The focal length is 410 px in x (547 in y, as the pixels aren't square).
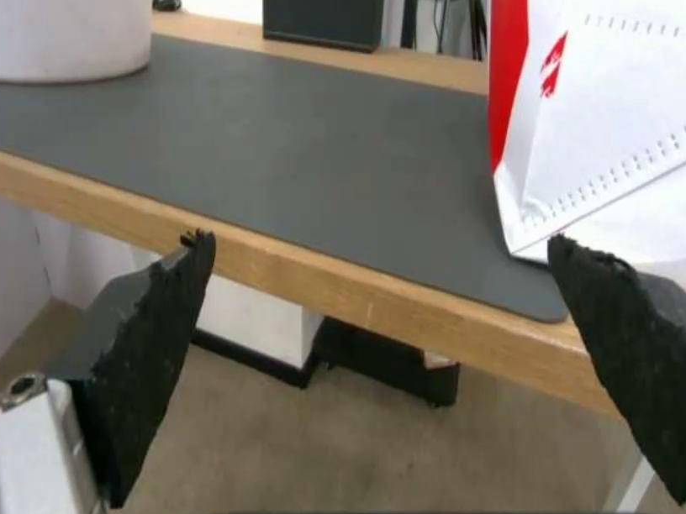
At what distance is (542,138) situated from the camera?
21.5 cm

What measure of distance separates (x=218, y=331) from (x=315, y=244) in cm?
124.5

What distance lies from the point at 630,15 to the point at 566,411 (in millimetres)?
1393

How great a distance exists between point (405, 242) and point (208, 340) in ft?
4.213

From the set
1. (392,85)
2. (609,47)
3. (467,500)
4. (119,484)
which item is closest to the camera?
(119,484)

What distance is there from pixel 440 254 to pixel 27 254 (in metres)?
1.588

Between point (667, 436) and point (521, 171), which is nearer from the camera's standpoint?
point (667, 436)

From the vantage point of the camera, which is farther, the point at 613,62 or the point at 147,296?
the point at 613,62

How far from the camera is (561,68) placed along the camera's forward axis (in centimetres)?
20.3

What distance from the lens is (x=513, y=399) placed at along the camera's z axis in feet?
4.499

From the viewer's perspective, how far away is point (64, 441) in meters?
0.069

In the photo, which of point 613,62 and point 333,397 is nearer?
point 613,62

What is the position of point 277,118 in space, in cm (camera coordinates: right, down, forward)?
(-6.7, -10.8, 42.2)

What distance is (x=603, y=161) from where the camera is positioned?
0.670ft

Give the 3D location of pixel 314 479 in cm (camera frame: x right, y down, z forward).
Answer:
(-7.7, 45.7, 112.8)

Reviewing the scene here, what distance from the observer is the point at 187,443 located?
3.857ft

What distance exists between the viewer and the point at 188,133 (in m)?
0.373

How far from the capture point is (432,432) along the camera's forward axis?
1.256 metres

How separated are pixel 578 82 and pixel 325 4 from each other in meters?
0.590

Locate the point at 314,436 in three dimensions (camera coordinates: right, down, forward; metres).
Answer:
(-0.084, 0.399, 1.221)

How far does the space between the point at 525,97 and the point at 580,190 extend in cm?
4.7

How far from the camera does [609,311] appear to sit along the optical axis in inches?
3.96

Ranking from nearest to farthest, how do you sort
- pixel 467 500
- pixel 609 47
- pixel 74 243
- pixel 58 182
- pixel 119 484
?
pixel 119 484
pixel 609 47
pixel 58 182
pixel 467 500
pixel 74 243
